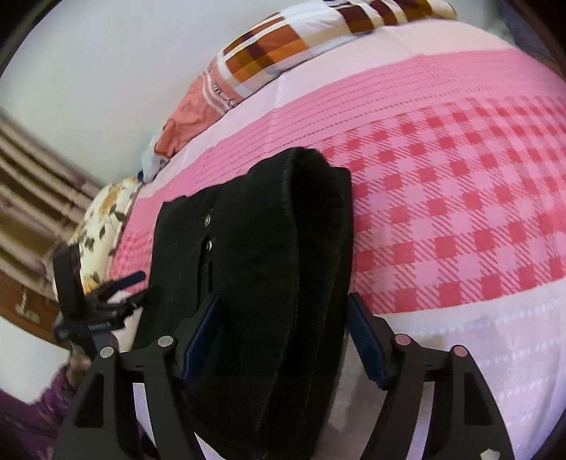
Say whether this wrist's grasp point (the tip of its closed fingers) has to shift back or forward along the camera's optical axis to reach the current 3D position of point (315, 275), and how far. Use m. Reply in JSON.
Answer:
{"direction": "back", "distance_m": 0.021}

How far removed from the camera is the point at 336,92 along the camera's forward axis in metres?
0.23

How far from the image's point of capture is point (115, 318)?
17.1cm

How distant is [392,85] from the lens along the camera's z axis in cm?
17.8

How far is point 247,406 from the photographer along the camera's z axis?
8.2 cm

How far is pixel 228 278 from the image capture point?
121 mm

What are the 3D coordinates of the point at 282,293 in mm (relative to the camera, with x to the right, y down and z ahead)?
(0, 25, 97)

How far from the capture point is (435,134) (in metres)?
0.13

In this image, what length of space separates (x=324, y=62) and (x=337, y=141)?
0.27 meters

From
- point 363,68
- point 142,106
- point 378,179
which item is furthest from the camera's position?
point 142,106

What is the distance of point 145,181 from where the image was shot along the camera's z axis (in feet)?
2.20

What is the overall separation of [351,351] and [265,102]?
40.9cm

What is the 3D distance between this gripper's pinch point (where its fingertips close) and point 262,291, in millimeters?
30

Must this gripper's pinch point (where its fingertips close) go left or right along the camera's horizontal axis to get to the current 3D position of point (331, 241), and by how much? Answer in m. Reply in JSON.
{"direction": "right", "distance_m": 0.027}

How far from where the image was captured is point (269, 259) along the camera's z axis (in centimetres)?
10.7

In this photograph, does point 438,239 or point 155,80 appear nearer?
point 438,239

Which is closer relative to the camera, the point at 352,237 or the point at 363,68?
the point at 352,237

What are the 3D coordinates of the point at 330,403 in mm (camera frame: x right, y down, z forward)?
(29, 97, 99)

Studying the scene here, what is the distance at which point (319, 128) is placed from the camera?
215 millimetres

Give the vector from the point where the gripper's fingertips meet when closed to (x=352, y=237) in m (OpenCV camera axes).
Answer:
(0.044, -0.038, 0.003)

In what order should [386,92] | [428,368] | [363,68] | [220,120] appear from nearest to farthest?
[428,368]
[386,92]
[363,68]
[220,120]

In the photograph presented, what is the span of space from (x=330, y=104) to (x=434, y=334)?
258 millimetres

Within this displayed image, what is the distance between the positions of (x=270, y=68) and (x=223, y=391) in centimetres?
52.9

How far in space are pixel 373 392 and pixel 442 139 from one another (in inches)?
7.17

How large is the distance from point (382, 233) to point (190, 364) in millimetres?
127

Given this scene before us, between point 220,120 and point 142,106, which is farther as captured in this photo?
point 142,106

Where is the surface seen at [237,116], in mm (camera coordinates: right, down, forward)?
(-93, -257, 399)
